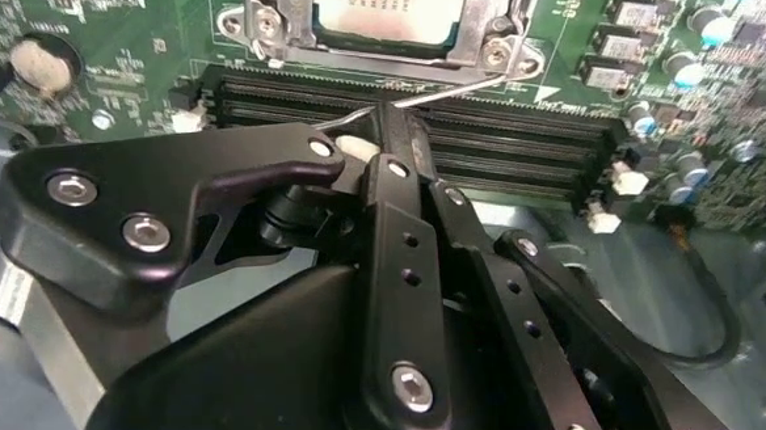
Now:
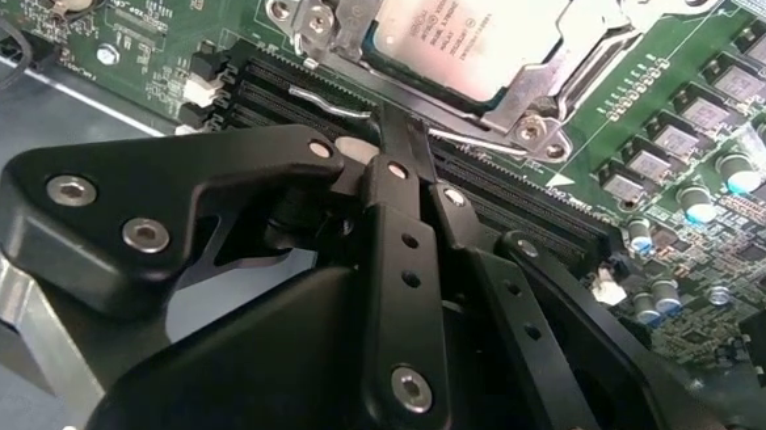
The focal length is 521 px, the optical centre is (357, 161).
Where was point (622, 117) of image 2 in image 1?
[578, 11]
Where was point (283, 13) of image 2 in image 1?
[236, 27]
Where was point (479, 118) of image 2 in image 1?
[444, 60]
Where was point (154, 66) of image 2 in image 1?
[145, 115]
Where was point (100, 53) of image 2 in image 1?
[95, 120]
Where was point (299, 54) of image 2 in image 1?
[262, 59]
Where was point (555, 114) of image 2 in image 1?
[514, 31]
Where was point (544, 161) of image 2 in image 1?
[523, 79]
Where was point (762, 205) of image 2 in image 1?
[750, 48]
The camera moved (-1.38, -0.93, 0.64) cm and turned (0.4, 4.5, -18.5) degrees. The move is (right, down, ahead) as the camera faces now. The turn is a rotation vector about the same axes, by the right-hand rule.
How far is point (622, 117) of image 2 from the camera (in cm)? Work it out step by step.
Match in image 1: (578, 11)
Lens distortion: small
With the camera's turn undone = (578, 11) rotated by (-0.4, -4.5, 18.5) degrees = (565, 88)
Disparity in x = 565 - 622 = -57 px
Pixels from centre = 565 - 357 = 208 px
Depth = (focal length * move right - pixels from centre * move ahead) / disparity = (521 * (-1.38) - 208 * 0.64) / (-57) = (-718.98 - 133.12) / (-57) = -852.1 / (-57) = 14.9 cm
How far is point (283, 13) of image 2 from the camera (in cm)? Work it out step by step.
Match in image 1: (236, 27)
Lens distortion: small
With the camera's turn undone = (236, 27) rotated by (-0.4, -4.5, 18.5) degrees = (243, -10)
Disparity in x = 243 - 283 = -40 px
Pixels from centre = 243 - 357 = -114 px
Depth = (focal length * move right - pixels from centre * move ahead) / disparity = (521 * (-1.38) - (-114) * 0.64) / (-40) = (-718.98 - (-72.96)) / (-40) = -646.02 / (-40) = 16.2 cm
